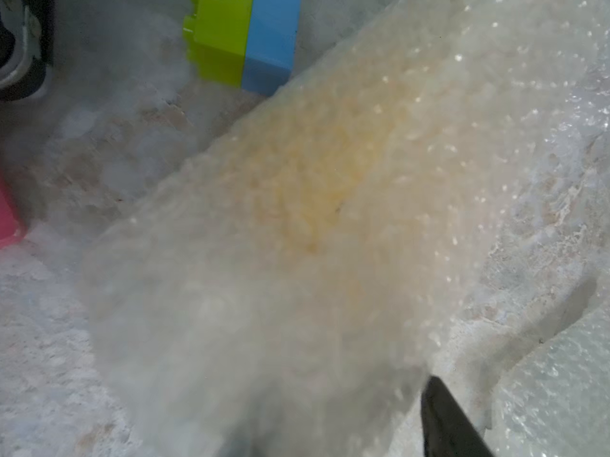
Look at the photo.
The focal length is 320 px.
Would a 50mm advance of the TCP along its approach vector fall short of the green-and-blue block @ (246, 1)? (yes/no) -> yes
What direction, left or right, puts the gripper in line with the green-and-blue block @ (246, 1)? -> With the gripper as reference, the green-and-blue block @ (246, 1) sits to the left.
In the gripper frame, how far must I translate up or down so I'm aligned with the green-and-blue block @ (246, 1)? No need to be exact. -> To line the gripper up with the green-and-blue block @ (246, 1) in its own frame, it must move 98mm up.
